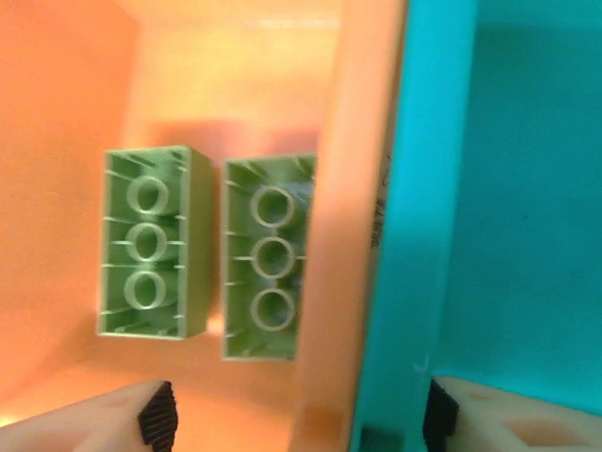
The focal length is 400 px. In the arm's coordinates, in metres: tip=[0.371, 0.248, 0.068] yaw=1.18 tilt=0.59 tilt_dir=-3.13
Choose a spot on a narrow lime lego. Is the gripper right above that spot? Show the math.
Narrow lime lego: at (157, 288)
Going straight down, the gripper lands at: (330, 359)
Error right in the picture ≈ -0.056 m
Error up in the picture ≈ 0.026 m
Picture right, in the arm's axes = (cos(yaw), sin(yaw)) = (cos(1.18), sin(1.18)) = (0.381, 0.925)
Picture up, in the arm's axes = (-sin(yaw), cos(yaw)) = (-0.925, 0.381)
Move = error right × picture right + error up × picture up = -0.056 × (0.381, 0.925) + 0.026 × (-0.925, 0.381) = (-0.045, -0.042) m
New position = tip + move = (0.371, 0.248) + (-0.045, -0.042) = (0.326, 0.206) m
Length of the move = √((-0.045)² + (-0.042)²) = 0.062 m
Lined up (within 0.02 m)? 0.062 ≥ 0.02, so no
